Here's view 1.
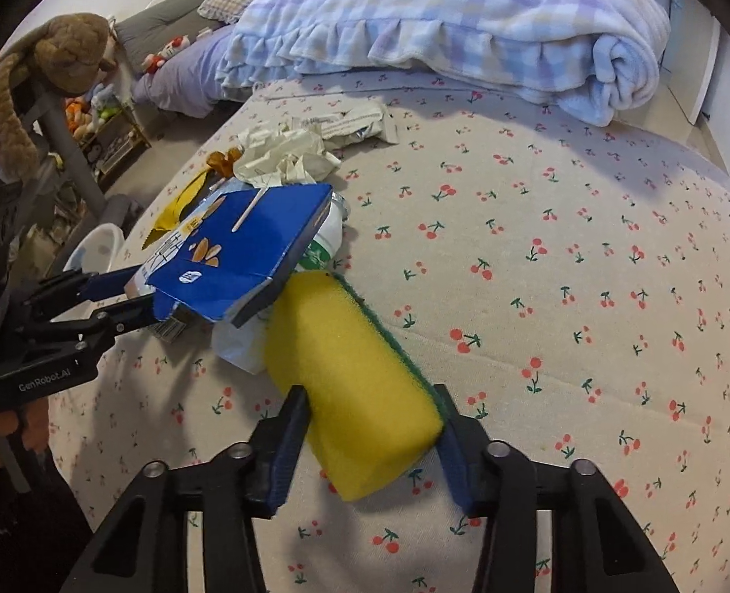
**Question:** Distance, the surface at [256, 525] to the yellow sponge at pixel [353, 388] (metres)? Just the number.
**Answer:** 0.112

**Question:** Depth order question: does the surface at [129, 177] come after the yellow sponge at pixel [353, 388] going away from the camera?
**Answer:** Yes

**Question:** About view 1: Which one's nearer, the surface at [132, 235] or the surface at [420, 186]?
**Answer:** surface at [420, 186]

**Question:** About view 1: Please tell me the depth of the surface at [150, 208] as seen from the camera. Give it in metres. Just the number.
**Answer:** 0.292

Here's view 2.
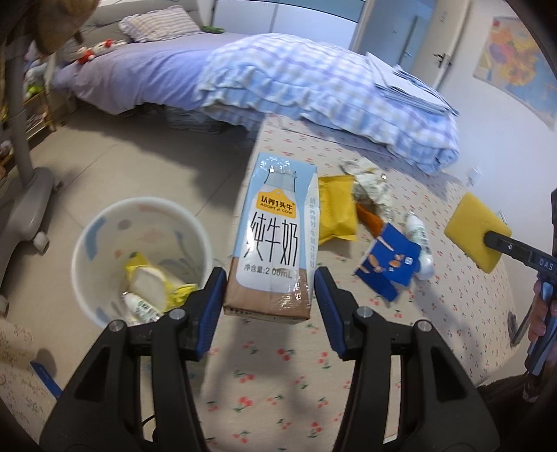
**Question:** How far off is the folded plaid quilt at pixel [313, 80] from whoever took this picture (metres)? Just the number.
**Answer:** 0.408

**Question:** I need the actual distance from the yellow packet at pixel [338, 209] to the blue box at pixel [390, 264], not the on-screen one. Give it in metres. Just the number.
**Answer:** 0.102

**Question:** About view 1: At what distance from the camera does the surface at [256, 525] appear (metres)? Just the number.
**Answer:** 0.125

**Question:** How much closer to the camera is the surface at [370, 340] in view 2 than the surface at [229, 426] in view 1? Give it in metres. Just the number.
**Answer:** 0.096

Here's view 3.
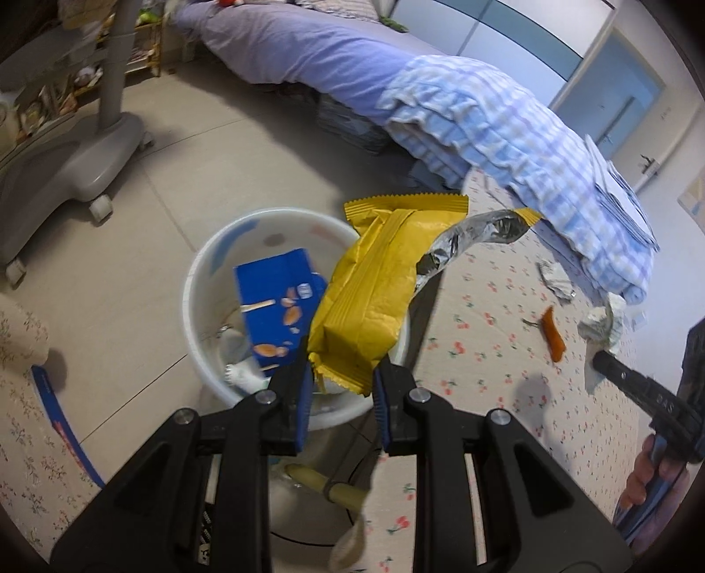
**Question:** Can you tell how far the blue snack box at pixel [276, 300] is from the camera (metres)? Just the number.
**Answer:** 0.229

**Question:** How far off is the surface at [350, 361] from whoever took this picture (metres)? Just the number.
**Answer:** 0.103

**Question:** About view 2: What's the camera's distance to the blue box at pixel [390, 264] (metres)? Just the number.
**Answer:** 0.239

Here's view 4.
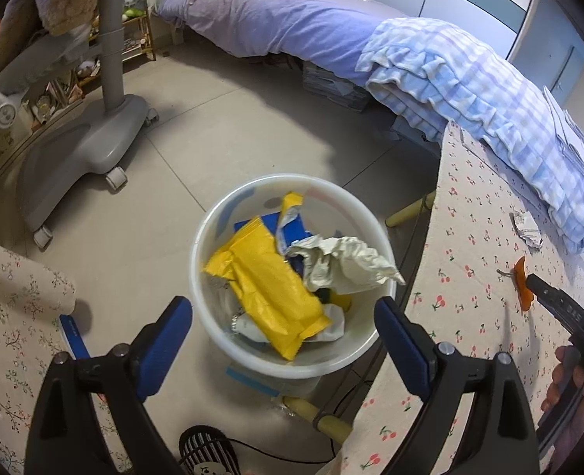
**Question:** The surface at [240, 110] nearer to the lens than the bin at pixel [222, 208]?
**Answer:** No

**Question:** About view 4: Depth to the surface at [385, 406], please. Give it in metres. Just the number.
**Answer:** 0.148

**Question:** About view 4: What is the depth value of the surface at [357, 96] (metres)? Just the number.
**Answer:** 0.765

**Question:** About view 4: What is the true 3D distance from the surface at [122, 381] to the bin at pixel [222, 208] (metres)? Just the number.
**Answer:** 0.173

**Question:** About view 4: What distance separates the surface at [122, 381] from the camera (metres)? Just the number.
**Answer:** 0.049

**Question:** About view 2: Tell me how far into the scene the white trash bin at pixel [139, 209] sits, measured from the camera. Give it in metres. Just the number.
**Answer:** 0.261

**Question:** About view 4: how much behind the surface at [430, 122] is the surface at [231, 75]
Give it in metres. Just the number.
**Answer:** 0.427

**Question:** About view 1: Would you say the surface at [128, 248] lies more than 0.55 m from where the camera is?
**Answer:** No

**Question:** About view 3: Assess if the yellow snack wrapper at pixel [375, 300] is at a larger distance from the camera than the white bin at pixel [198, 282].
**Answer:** No

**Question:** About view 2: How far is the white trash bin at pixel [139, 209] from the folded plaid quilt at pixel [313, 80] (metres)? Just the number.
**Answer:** 0.439

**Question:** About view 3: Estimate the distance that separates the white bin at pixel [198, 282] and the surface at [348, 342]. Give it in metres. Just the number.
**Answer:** 0.141

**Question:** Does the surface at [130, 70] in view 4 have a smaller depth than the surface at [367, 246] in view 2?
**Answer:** No

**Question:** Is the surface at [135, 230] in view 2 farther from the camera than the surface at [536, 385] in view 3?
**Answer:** Yes

